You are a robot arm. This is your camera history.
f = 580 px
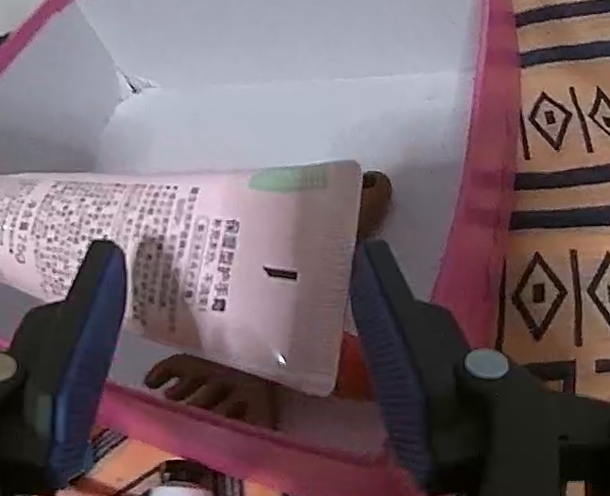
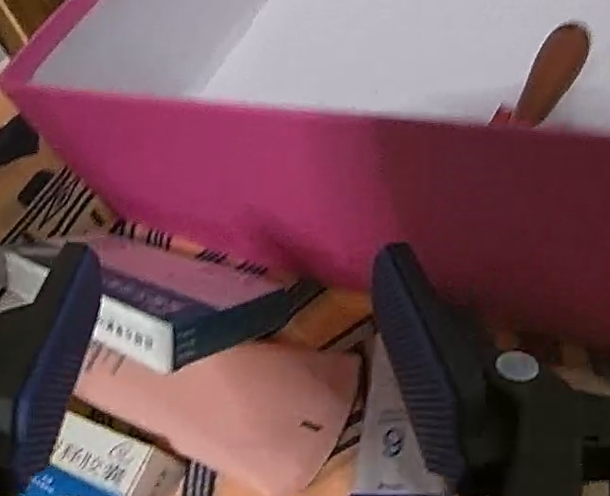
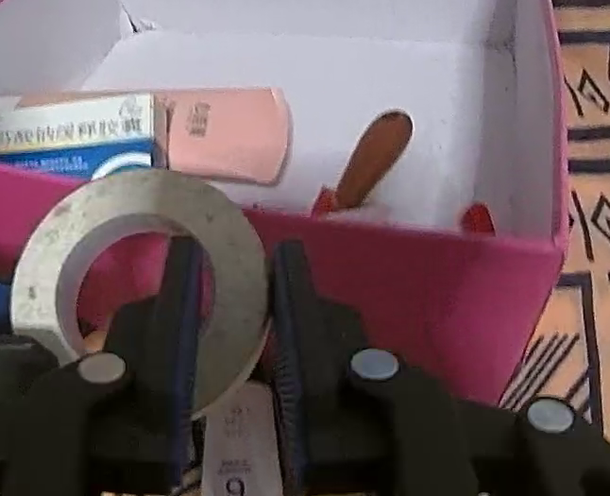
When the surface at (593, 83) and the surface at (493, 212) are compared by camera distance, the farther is the surface at (593, 83).
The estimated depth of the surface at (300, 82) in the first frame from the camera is 355 millimetres.
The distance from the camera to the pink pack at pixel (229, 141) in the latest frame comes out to 273 millimetres.
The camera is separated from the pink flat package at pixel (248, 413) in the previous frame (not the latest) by 204 millimetres.
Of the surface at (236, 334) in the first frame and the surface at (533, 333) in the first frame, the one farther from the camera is the surface at (533, 333) in the first frame.
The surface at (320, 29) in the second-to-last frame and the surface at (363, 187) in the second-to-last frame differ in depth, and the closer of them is the surface at (363, 187) in the second-to-last frame.
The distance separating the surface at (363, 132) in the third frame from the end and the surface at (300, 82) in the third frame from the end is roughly 67 millimetres.
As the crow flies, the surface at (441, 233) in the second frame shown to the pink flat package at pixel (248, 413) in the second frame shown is 96 millimetres.
